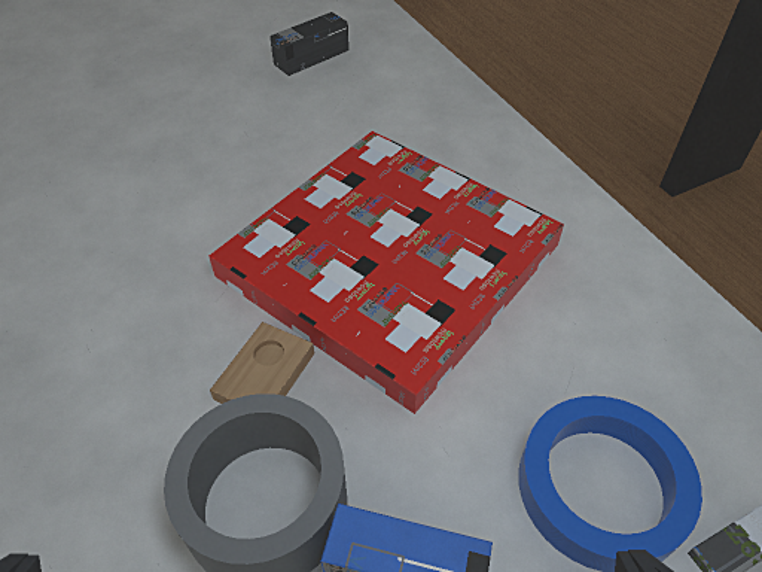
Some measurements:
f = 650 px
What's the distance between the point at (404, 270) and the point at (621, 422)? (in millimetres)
188 mm
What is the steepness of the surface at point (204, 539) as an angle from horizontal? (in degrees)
0°
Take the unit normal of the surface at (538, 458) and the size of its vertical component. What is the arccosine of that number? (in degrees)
0°
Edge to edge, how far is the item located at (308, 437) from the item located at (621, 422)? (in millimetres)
110 mm
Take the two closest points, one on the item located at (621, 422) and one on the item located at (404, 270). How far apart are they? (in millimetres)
72 mm
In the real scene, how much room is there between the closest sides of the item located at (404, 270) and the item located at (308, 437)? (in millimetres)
57 mm
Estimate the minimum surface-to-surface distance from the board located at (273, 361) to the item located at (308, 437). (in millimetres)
4 mm
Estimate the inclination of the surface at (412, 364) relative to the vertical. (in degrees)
90°
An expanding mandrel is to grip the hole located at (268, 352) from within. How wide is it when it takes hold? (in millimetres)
22 mm
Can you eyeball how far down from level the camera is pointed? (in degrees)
50°
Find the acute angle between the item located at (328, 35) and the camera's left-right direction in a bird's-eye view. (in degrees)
39°
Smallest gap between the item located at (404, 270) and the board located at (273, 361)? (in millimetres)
5 mm
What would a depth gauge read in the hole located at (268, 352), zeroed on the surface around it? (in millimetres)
5 mm
